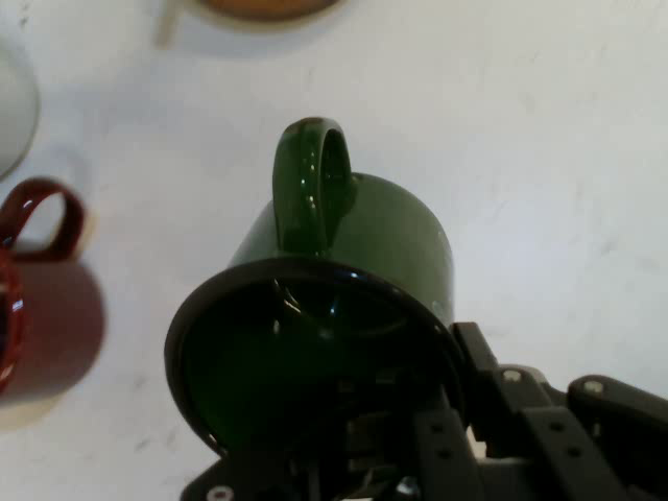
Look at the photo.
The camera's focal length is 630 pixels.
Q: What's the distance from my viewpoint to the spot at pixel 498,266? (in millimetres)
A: 325 mm
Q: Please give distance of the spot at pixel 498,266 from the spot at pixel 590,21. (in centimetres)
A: 13.9 cm
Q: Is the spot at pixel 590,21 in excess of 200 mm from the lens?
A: yes
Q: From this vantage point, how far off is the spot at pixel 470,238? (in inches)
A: 12.9 in
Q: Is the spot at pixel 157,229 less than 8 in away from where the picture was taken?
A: no
